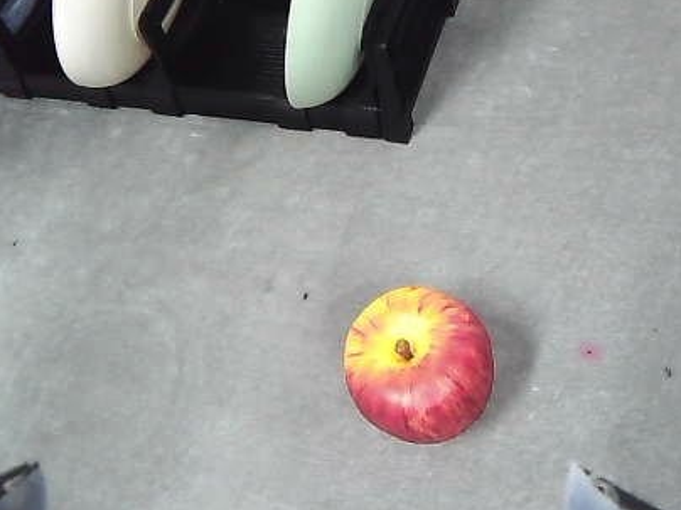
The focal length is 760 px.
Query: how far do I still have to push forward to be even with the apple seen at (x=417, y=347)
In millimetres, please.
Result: The axial distance from the jaws to the apple seen at (x=417, y=347) is 207 millimetres.
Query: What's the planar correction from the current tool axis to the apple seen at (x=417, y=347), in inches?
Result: The in-plane displacement from the gripper axis to the apple seen at (x=417, y=347) amounts to 1.7 inches right and 2.3 inches down.
